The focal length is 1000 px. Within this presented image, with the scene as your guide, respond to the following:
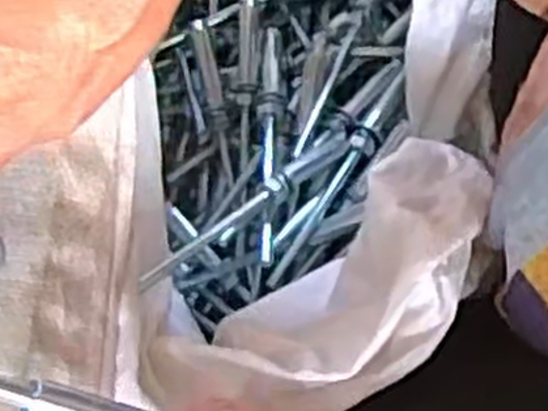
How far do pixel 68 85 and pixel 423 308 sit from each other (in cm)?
15.7

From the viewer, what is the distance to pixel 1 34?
0.977 ft

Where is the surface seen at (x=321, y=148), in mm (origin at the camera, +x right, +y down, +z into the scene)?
(24, -29, 519)

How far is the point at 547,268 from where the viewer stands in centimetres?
37.4

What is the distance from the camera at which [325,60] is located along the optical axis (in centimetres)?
55.0

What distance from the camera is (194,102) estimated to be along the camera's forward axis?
1.826 ft

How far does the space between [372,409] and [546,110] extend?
13.0cm

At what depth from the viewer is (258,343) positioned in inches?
15.18

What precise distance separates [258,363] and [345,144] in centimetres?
18.1

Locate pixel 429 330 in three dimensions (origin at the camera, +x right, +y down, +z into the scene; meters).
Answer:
(0.059, 0.047, 0.378)

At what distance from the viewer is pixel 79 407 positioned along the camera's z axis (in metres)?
0.285

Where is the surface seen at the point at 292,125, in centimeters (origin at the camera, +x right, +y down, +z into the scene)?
(1.0, -4.3, 53.8)

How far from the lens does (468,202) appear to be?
0.400 meters

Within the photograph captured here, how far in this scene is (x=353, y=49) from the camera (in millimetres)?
552

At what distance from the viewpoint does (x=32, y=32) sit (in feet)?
0.985

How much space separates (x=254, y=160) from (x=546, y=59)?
0.649 feet

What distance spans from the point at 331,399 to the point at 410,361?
0.033 meters
